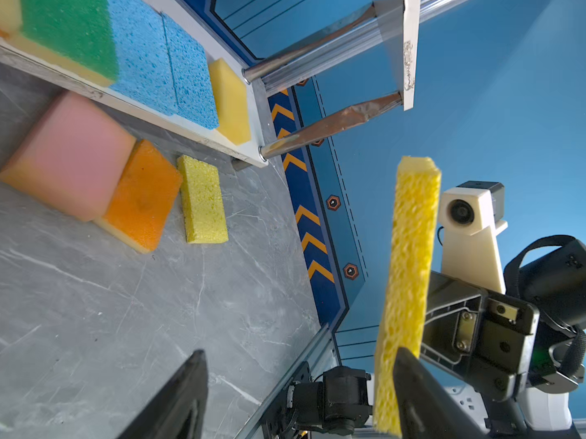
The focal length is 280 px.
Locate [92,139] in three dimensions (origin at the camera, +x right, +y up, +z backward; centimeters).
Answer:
(-19.4, 7.3, -27.2)

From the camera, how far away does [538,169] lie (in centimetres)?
64.4

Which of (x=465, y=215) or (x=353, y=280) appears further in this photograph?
(x=353, y=280)

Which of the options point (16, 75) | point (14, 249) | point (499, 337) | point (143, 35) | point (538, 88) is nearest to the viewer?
point (499, 337)

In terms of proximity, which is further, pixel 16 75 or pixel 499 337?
pixel 16 75

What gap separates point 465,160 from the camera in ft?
2.305

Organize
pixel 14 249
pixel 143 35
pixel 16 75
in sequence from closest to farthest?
pixel 14 249 < pixel 16 75 < pixel 143 35

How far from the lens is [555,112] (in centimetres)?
63.0

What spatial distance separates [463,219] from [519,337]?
8.6cm

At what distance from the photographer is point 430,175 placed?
0.106 metres

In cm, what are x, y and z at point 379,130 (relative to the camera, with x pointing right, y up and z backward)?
(25.3, 24.3, -78.5)

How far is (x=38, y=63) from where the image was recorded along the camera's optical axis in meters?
0.211

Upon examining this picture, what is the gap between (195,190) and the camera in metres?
0.415

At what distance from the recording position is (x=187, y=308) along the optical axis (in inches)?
14.53

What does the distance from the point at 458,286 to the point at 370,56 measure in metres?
0.776

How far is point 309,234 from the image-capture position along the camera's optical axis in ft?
2.828

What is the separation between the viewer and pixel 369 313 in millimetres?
796

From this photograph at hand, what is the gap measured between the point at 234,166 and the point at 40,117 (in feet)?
1.045

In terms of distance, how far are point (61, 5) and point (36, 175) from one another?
12.5cm

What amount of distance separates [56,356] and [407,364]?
0.920 feet

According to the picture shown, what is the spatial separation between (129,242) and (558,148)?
2.914 feet

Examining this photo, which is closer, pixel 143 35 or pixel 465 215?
pixel 465 215

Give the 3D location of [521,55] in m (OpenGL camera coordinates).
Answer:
(0.570, 0.383, -0.654)
